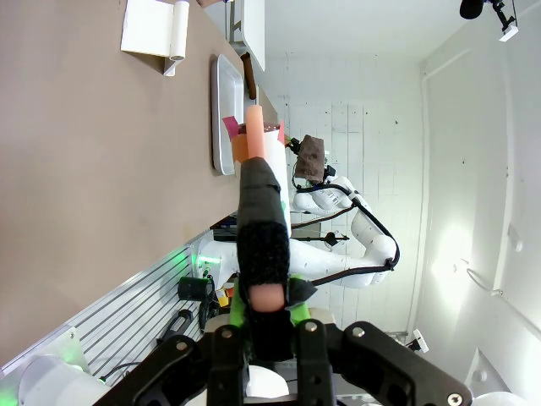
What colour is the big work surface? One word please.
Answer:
Brown
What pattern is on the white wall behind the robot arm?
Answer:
parallel plank lines
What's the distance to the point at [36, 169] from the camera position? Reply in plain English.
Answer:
Looks like 0.25 m.
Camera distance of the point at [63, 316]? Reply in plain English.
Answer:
Roughly 0.29 m from the viewpoint.
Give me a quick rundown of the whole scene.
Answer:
The view is turned sideways, with a large work table on the left and a white robot arm with black cables beyond it. A shallow tray and a white roll-like item are on the table, and a dark gripper with an orange tip reaches up the middle of the frame. A mostly white room fills the right side.
